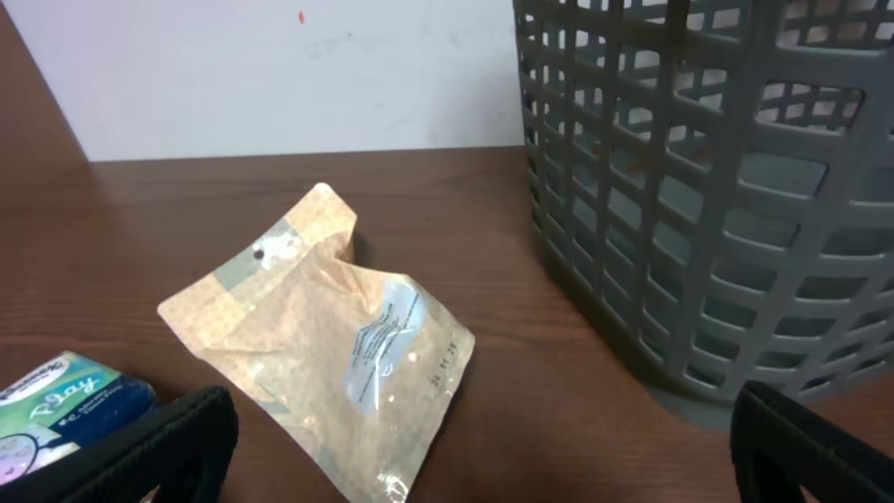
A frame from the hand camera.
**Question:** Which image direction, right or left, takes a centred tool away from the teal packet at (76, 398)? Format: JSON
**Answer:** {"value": "right"}

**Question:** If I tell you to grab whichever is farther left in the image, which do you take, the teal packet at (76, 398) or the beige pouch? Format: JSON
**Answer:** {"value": "the teal packet"}

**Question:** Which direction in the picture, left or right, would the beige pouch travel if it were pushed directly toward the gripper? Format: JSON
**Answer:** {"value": "right"}

